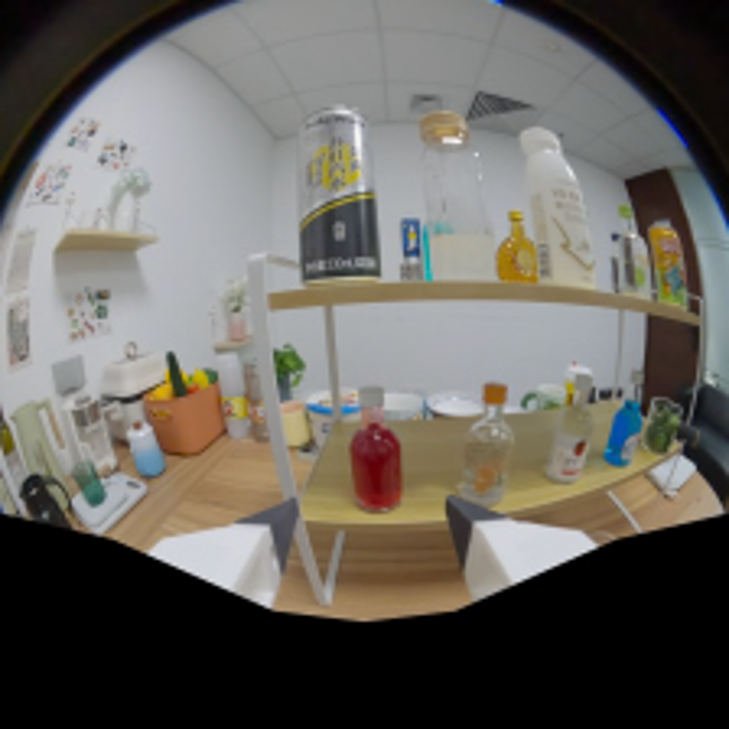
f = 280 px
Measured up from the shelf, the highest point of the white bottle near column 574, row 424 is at 92 millimeters.
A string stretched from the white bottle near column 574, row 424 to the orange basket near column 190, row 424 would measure 686 millimeters.
